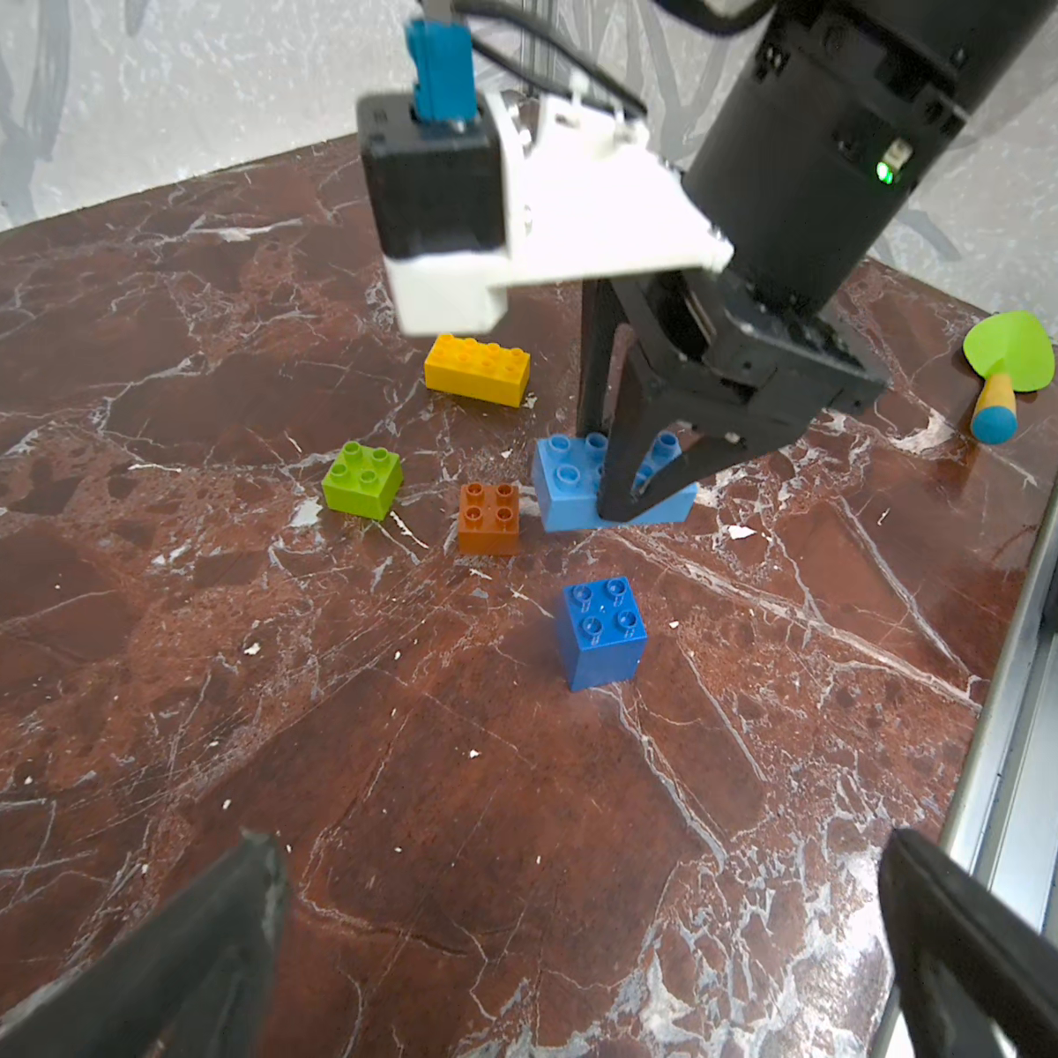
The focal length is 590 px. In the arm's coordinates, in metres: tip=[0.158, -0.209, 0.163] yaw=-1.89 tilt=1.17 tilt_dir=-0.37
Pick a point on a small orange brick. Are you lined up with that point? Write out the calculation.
Small orange brick: at (487, 501)
Going straight down, the gripper lands at: (525, 972)
Gap right in the image ≈ -0.034 m
Gap up in the image ≈ 0.195 m
Image right, in the arm's axes = (cos(yaw), sin(yaw)) = (cos(-1.89), sin(-1.89)) = (-0.314, -0.949)
Image up, in the arm's axes = (-sin(yaw), cos(yaw)) = (0.949, -0.314)
Move = gap right · image right + gap up · image up = -0.034 · (-0.314, -0.949) + 0.195 · (0.949, -0.314) = (0.196, -0.029) m
New position = tip + move = (0.158, -0.209) + (0.196, -0.029) = (0.354, -0.238) m
Distance to move = √(0.196² + (-0.029)²) = 0.198 m
Lined up (within 0.02 m)? 0.198 ≥ 0.02, so no
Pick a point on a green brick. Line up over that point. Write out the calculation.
Green brick: at (363, 479)
Going straight down, the gripper lands at: (525, 972)
Gap right in the image ≈ -0.099 m
Gap up in the image ≈ 0.198 m
Image right, in the arm's axes = (cos(yaw), sin(yaw)) = (cos(-1.89), sin(-1.89)) = (-0.314, -0.949)
Image up, in the arm's axes = (-sin(yaw), cos(yaw)) = (0.949, -0.314)
Move = gap right · image right + gap up · image up = -0.099 · (-0.314, -0.949) + 0.198 · (0.949, -0.314) = (0.219, 0.032) m
New position = tip + move = (0.158, -0.209) + (0.219, 0.032) = (0.377, -0.177) m
Distance to move = √(0.219² + 0.032²) = 0.221 m
Already lined up (within 0.02 m)? 0.221 ≥ 0.02, so no
